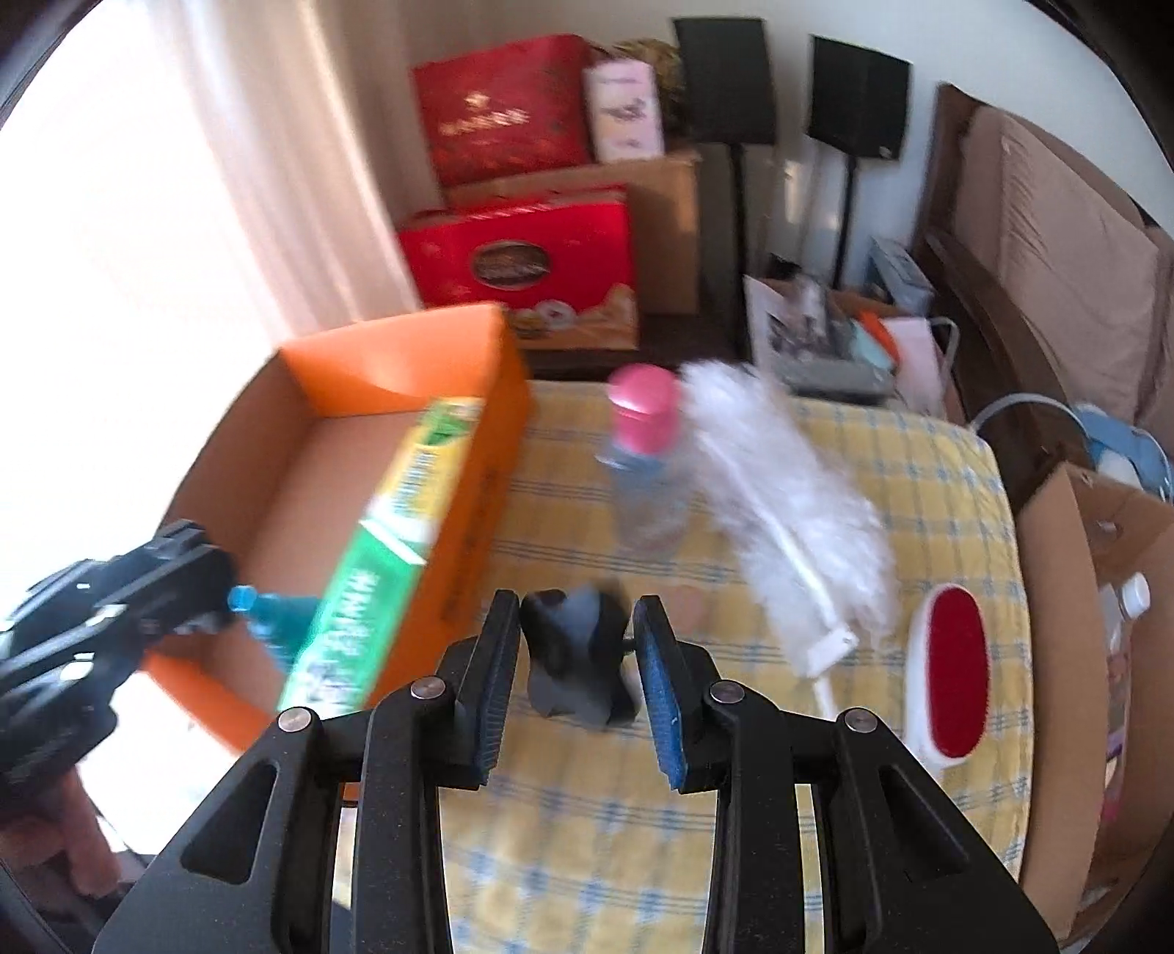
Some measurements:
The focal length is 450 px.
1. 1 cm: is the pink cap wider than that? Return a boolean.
True
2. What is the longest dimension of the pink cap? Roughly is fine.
About 4 cm
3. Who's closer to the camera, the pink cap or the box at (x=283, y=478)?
The pink cap
